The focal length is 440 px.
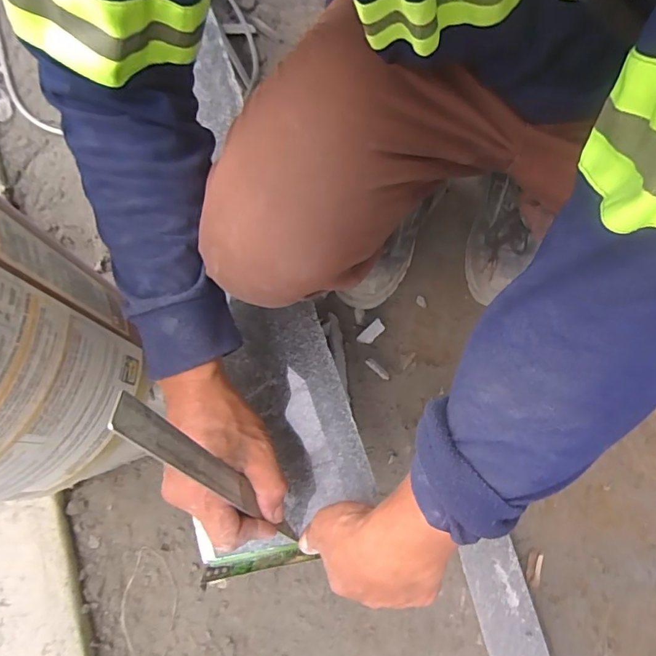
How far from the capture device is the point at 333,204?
319 millimetres

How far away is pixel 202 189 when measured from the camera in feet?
1.24

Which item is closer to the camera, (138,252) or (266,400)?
(138,252)

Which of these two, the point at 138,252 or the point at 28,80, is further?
the point at 28,80

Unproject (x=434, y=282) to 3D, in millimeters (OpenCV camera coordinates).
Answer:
(176, -72, 707)

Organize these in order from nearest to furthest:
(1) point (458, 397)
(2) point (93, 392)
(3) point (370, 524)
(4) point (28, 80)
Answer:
(1) point (458, 397)
(3) point (370, 524)
(2) point (93, 392)
(4) point (28, 80)

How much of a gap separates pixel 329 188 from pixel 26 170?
31.31 inches

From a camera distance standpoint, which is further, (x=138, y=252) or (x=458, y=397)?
(x=138, y=252)

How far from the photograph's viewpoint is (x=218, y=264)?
338mm

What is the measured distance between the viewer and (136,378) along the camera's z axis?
0.48 metres

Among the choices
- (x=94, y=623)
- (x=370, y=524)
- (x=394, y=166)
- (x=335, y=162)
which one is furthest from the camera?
(x=94, y=623)

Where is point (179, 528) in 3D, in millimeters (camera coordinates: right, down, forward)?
(-199, 279, 630)

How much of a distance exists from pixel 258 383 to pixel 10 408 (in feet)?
0.64

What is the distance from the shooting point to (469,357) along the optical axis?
238mm

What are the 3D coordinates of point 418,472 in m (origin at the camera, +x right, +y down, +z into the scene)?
(0.053, 0.083, 0.243)

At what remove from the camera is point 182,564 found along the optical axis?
0.61m

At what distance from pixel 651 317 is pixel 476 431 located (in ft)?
0.32

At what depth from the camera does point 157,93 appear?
0.34m

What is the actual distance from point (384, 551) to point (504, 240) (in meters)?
0.51

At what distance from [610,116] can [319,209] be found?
0.18 metres

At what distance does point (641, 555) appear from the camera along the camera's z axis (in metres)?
0.54

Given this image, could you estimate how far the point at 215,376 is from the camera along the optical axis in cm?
36.3

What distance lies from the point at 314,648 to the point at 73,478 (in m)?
0.37
